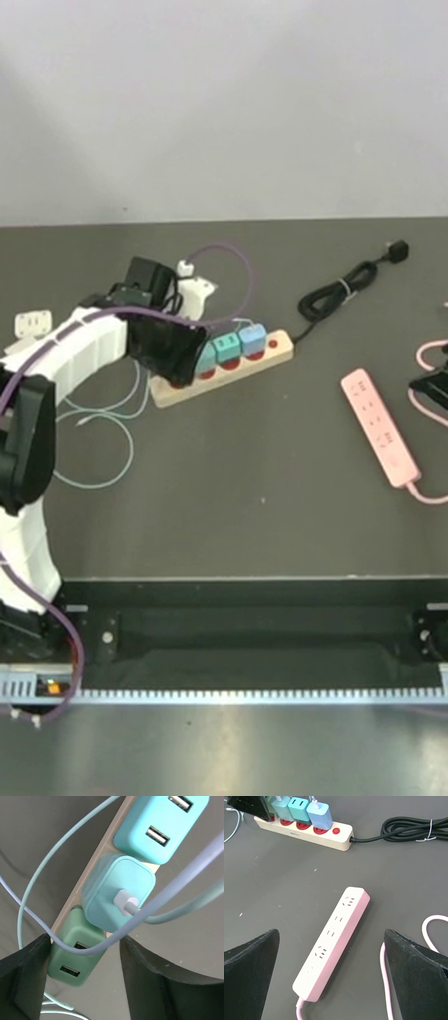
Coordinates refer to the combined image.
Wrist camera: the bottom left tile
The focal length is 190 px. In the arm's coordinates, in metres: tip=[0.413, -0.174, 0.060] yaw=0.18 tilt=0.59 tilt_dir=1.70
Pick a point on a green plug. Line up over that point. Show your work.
Green plug: at (80, 963)
Going straight down, the gripper lands at: (84, 938)
Gap right in the picture ≈ -0.004 m
Gap up in the picture ≈ 0.000 m
Picture right, in the arm's axes = (cos(yaw), sin(yaw)) = (cos(0.18), sin(0.18)) = (0.984, 0.179)
Picture up, in the arm's axes = (-sin(yaw), cos(yaw)) = (-0.179, 0.984)
Move = gap right × picture right + gap up × picture up = -0.004 × (0.984, 0.179) + 0.000 × (-0.179, 0.984) = (-0.004, -0.001) m
Target = tip + move = (0.413, -0.174) + (-0.004, -0.001) = (0.409, -0.175) m
Length of the move = √((-0.004)² + (-0.001)²) = 0.004 m
Lined up before moving (within 0.02 m)? 0.004 < 0.02, so yes
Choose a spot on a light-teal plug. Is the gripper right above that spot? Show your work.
Light-teal plug: at (120, 891)
Going straight down, the gripper lands at: (84, 938)
Gap right in the picture ≈ 0.017 m
Gap up in the picture ≈ 0.044 m
Picture right, in the arm's axes = (cos(yaw), sin(yaw)) = (cos(0.18), sin(0.18)) = (0.984, 0.179)
Picture up, in the arm's axes = (-sin(yaw), cos(yaw)) = (-0.179, 0.984)
Move = gap right × picture right + gap up × picture up = 0.017 × (0.984, 0.179) + 0.044 × (-0.179, 0.984) = (0.009, 0.046) m
Target = tip + move = (0.413, -0.174) + (0.009, 0.046) = (0.422, -0.128) m
Length of the move = √(0.009² + 0.046²) = 0.047 m
Lined up (within 0.02 m)? 0.047 ≥ 0.02, so no
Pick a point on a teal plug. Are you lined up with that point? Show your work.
Teal plug: at (159, 825)
Going straight down, the gripper lands at: (84, 938)
Gap right in the picture ≈ 0.035 m
Gap up in the picture ≈ 0.075 m
Picture right, in the arm's axes = (cos(yaw), sin(yaw)) = (cos(0.18), sin(0.18)) = (0.984, 0.179)
Picture up, in the arm's axes = (-sin(yaw), cos(yaw)) = (-0.179, 0.984)
Move = gap right × picture right + gap up × picture up = 0.035 × (0.984, 0.179) + 0.075 × (-0.179, 0.984) = (0.021, 0.080) m
Target = tip + move = (0.413, -0.174) + (0.021, 0.080) = (0.434, -0.094) m
Length of the move = √(0.021² + 0.080²) = 0.083 m
Lined up (within 0.02 m)? 0.083 ≥ 0.02, so no
